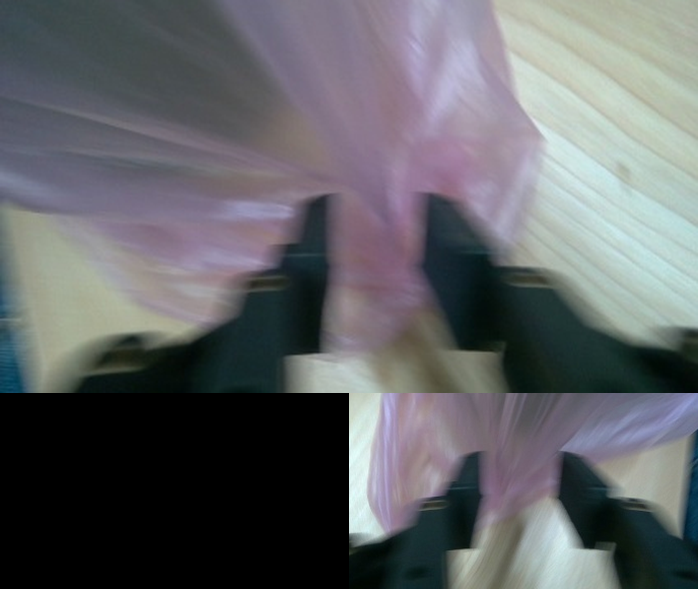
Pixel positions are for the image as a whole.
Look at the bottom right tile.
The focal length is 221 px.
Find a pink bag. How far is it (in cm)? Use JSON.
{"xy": [511, 447], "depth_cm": 13.5}
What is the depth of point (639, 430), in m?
0.167
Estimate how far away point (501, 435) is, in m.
0.138
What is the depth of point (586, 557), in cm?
13.2
